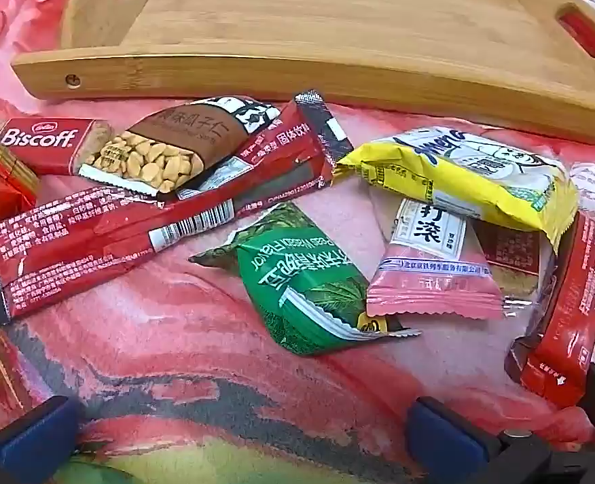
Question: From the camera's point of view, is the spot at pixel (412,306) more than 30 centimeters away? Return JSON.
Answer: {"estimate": false}

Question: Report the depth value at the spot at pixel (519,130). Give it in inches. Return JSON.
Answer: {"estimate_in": 9.6}

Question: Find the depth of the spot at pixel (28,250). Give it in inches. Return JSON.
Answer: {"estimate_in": 6.3}

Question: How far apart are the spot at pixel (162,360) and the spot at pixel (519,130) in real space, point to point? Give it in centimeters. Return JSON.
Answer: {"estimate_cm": 20.7}

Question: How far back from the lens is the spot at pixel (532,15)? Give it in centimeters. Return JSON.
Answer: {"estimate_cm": 36.8}

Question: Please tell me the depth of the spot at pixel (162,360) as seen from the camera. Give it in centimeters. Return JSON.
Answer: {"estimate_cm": 15.4}

